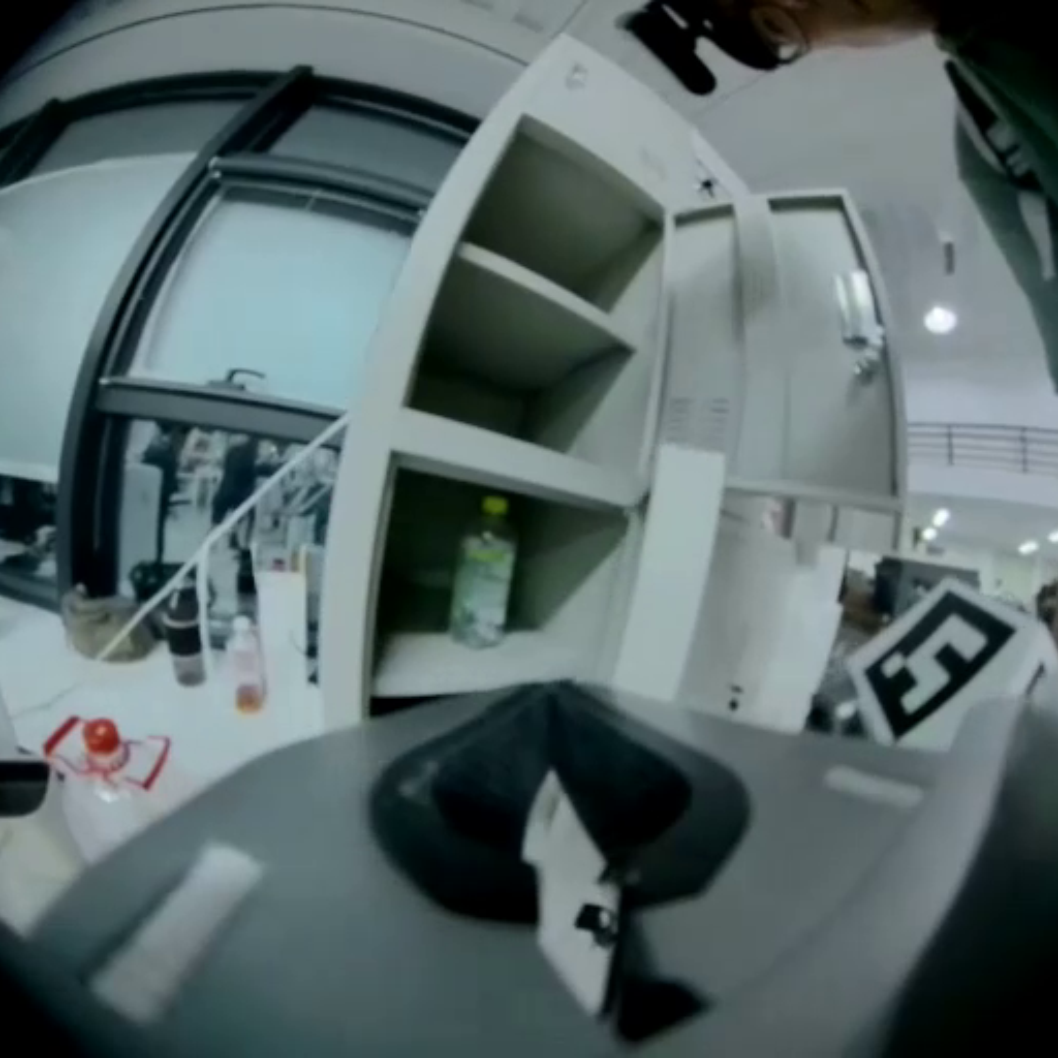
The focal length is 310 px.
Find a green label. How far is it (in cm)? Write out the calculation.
Position in the image: (484, 569)
Edges: (454, 566), (514, 574)
Size in pixels = √((514 - 454)² + (574 - 566)²) = 61 px
Actual size ≈ 7.3 cm
Depth = focal length · actual size / size in pixels = 310 · 7.3 / 61 = 37.1 cm
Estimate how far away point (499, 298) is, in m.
0.320
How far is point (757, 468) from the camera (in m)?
0.264
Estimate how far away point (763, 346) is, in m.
0.258
